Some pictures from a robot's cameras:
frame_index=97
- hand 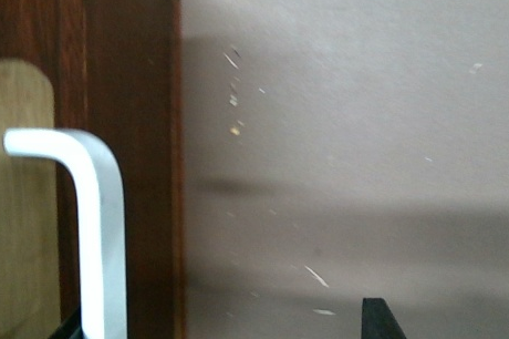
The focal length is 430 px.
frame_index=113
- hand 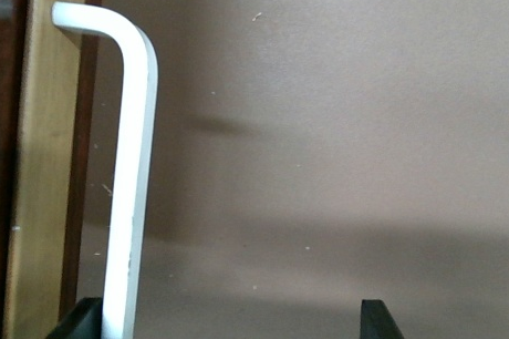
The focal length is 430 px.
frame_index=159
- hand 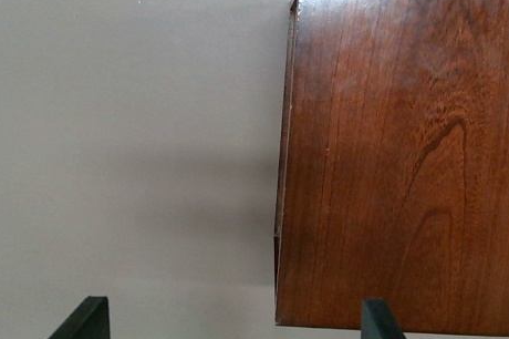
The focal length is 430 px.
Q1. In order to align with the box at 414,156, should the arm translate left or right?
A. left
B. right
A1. B

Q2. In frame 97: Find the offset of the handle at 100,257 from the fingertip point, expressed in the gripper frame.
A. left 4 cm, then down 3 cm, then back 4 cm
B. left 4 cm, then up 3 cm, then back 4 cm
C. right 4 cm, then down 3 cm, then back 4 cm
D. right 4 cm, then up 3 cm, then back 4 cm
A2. B

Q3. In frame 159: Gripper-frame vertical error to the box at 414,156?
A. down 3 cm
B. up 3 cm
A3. B

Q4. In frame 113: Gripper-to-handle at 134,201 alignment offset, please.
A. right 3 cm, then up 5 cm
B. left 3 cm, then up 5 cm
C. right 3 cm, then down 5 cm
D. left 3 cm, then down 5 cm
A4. B

